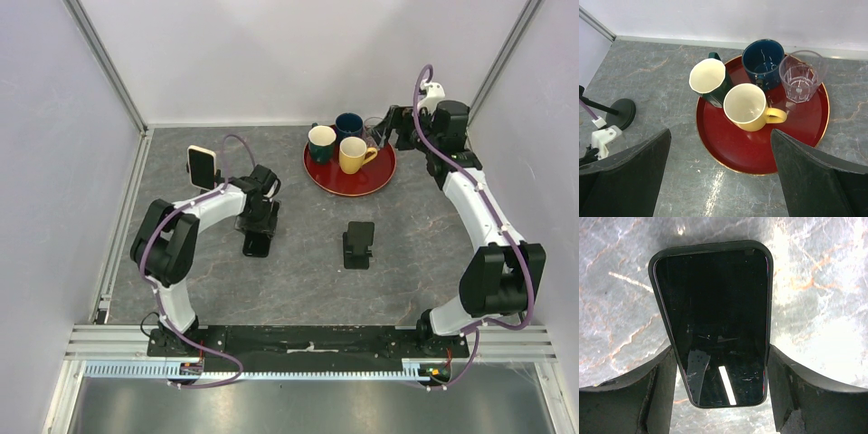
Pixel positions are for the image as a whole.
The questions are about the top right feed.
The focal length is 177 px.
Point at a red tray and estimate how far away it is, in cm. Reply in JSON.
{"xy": [728, 148], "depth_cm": 41.3}
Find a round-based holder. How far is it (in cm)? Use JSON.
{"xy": [621, 114], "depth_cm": 55.4}
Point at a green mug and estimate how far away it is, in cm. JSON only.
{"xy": [710, 81], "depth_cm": 36.7}
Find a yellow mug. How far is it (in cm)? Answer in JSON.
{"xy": [748, 106], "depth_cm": 35.1}
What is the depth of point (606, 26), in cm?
74.9
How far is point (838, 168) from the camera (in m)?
0.07
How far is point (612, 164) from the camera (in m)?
0.08
